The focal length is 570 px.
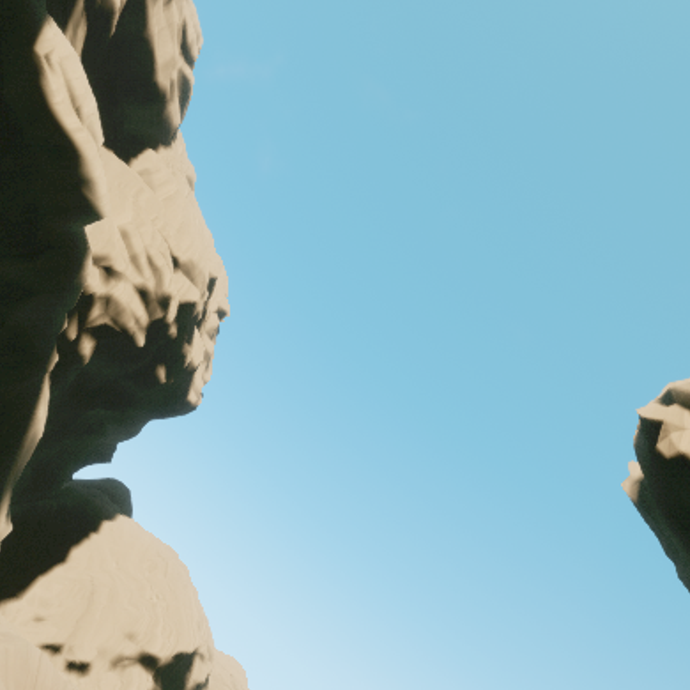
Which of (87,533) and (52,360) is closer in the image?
(52,360)

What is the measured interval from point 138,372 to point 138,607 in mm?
15009

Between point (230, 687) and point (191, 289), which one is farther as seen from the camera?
point (230, 687)

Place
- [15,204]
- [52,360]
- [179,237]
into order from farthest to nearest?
[179,237] > [52,360] > [15,204]

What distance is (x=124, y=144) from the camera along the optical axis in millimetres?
42632

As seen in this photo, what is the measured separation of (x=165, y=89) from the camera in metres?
43.6

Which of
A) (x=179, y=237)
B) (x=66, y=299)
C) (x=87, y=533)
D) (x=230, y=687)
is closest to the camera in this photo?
(x=66, y=299)

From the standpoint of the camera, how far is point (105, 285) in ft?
102

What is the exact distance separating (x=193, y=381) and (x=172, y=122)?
2368 cm

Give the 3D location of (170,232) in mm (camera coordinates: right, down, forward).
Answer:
(-13382, -8624, 40759)

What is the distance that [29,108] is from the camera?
63.3ft

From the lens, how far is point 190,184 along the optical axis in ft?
176

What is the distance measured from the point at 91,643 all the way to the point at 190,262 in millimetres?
25560

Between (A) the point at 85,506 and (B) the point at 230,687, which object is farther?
(B) the point at 230,687

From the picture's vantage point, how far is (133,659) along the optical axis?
34.7m

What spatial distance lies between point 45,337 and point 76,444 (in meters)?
20.7

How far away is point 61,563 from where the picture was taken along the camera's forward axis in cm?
3485

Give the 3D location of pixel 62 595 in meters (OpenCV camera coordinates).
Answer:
(-16.71, 14.44, 32.81)

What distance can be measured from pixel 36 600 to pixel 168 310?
754 inches

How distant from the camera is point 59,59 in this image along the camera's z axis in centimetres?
1979

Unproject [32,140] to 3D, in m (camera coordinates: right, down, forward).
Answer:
(-12.21, -7.98, 19.93)

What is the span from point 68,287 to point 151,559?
24.8 metres

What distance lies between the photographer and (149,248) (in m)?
35.1
